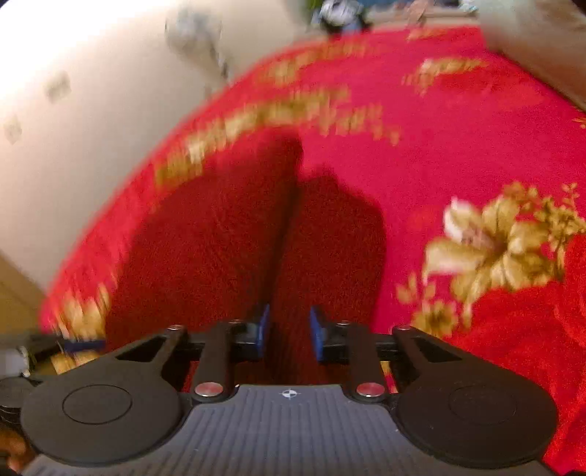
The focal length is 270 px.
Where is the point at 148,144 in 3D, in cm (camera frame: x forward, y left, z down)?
(159.4, 95.4, -68.7)

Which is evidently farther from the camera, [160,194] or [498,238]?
[160,194]

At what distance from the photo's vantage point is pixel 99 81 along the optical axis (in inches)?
45.69

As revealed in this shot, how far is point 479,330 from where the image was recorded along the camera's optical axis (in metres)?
0.169

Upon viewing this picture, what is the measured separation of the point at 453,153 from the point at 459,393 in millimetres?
346

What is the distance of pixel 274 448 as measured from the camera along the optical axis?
0.040 metres

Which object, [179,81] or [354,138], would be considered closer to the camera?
[354,138]

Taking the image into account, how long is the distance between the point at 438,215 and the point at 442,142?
147 millimetres

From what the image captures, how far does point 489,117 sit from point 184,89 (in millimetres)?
2103

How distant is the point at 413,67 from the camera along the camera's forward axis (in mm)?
549

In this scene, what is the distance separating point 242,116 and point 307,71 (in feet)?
1.007

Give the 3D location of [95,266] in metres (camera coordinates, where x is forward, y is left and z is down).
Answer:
(0.458, 0.397, 0.042)

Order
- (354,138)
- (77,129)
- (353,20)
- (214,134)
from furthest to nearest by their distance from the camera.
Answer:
(353,20) > (77,129) > (214,134) > (354,138)

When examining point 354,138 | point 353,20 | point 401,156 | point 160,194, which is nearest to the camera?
point 401,156

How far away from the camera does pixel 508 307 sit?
16.7cm

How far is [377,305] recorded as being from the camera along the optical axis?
0.218 m

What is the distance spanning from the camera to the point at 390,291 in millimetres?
222

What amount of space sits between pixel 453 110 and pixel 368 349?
18.50 inches

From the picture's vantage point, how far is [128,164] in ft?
4.863

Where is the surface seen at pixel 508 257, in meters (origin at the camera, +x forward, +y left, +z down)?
(0.192, -0.200, 0.011)

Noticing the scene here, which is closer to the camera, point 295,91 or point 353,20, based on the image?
point 295,91

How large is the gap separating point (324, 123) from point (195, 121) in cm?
55.4

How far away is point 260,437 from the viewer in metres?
0.043
